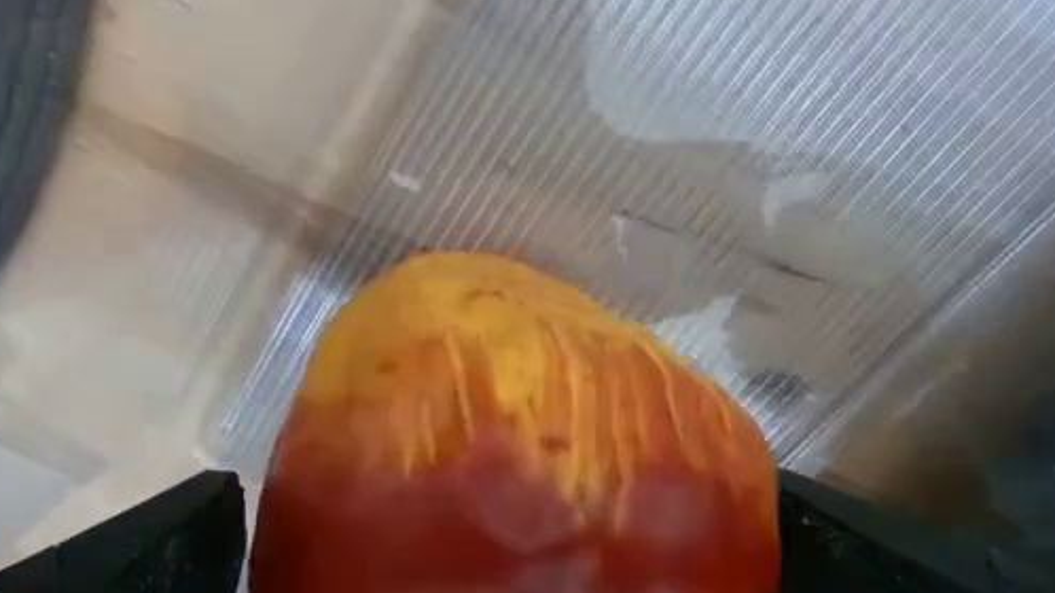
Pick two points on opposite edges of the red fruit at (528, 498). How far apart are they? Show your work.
Actual size: about 6.5 cm
Edges: (263, 498), (776, 498)
Apparent size = 776 - 263 = 513 px
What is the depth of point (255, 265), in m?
0.156
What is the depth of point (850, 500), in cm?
8.8
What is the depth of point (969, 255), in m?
0.143
